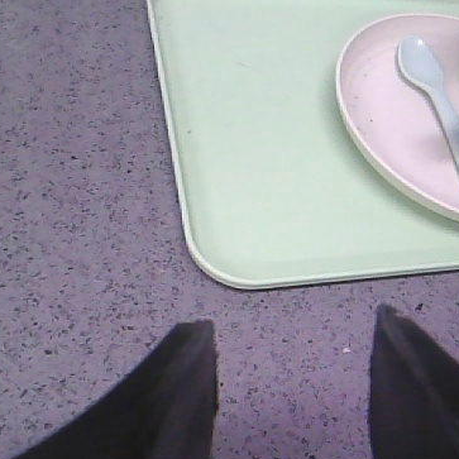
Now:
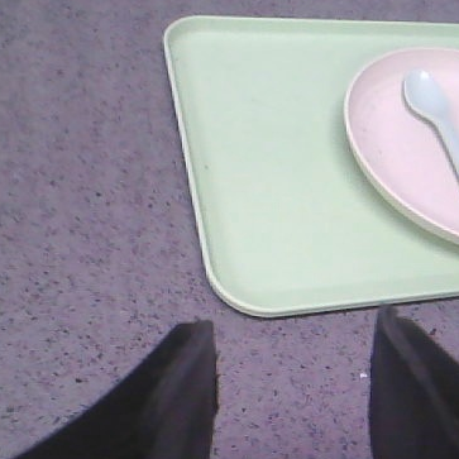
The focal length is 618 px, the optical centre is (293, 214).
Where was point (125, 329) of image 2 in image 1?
[99, 299]
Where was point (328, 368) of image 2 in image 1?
[310, 342]
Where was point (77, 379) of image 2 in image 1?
[47, 351]
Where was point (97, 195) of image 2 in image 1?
[73, 158]
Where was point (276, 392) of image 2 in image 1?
[255, 367]
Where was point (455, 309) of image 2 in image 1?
[443, 284]
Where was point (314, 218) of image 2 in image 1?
[300, 187]
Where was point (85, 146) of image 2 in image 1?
[60, 106]
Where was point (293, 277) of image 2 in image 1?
[277, 248]
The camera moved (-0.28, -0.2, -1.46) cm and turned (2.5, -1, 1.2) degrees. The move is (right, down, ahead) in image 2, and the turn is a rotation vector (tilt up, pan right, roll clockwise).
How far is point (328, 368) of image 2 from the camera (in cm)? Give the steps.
Match in image 1: (310, 342)
Lens distortion: small
With the camera's turn undone = (310, 342) rotated by (-2.5, 1, -1.2) degrees = (324, 370)
Shift in x = 324 - 328 = -4 px, too small to triangulate
Depth ≈ 33.1 cm
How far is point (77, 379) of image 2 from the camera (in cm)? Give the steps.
Match in image 1: (47, 351)
Lens distortion: small
With the camera's turn undone = (47, 351) rotated by (-2.5, 1, -1.2) degrees = (60, 384)
Shift in x = 60 - 77 = -17 px
Pixels from centre = 60 - 293 = -233 px
Depth = (focal length * move right - pixels from centre * move ahead) / shift = (618 * (-0.28) - (-233) * (-1.46)) / (-17) = (-173.04 - 340.18) / (-17) = -513.22 / (-17) = 30.2 cm
